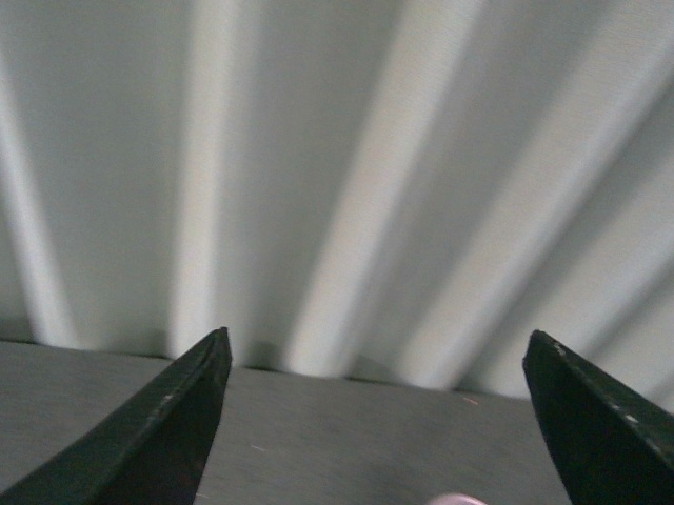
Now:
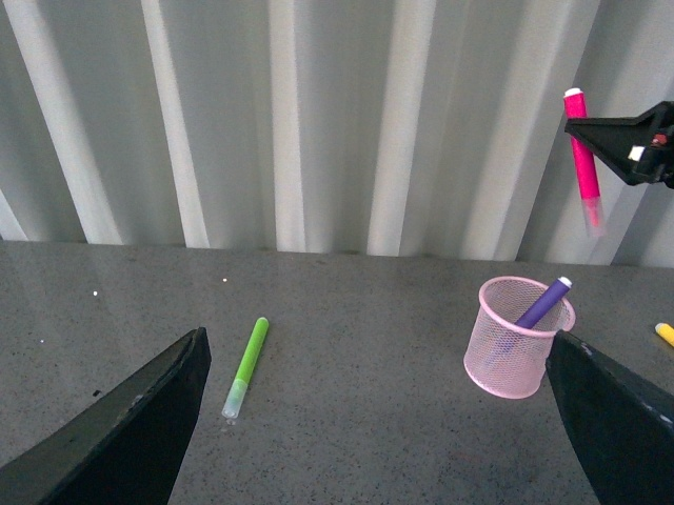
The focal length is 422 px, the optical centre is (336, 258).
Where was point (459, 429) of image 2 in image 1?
out of view
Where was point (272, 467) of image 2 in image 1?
out of view
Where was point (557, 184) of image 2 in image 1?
[513, 312]
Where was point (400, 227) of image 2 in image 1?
[329, 349]
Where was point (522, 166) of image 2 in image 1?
[484, 307]
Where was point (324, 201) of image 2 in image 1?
[236, 312]
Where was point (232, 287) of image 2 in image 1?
hidden
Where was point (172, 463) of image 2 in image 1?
on the gripper
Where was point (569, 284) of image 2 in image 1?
out of view
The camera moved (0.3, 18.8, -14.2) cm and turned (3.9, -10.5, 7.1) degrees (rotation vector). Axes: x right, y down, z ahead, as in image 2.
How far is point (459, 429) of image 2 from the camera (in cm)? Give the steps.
Match in image 1: out of view, so can't triangulate
Depth by eye ≈ 39.8 cm
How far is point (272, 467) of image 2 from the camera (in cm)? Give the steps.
Match in image 1: out of view, so can't triangulate
Depth by eye ≈ 35.7 cm
